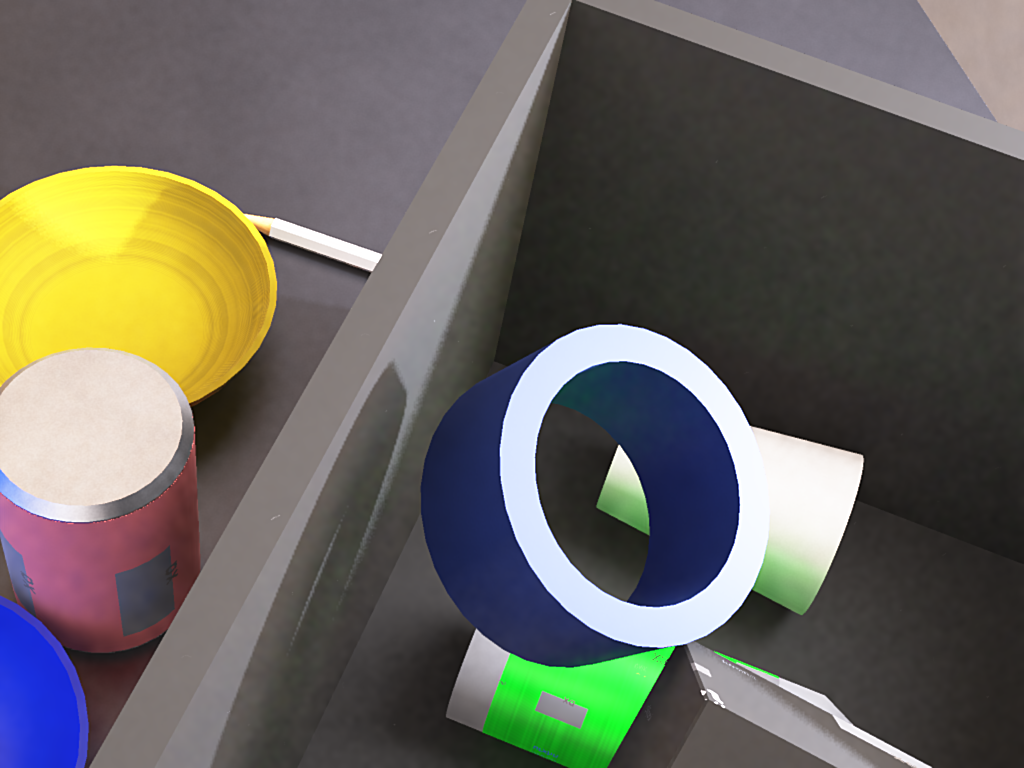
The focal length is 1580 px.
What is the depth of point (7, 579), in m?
0.64
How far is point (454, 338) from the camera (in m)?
0.59
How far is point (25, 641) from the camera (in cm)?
59.7
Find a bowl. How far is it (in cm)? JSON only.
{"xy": [133, 274], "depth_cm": 73.1}
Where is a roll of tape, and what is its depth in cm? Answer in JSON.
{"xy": [674, 468], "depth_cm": 52.2}
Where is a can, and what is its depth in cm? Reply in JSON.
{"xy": [98, 497], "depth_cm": 54.2}
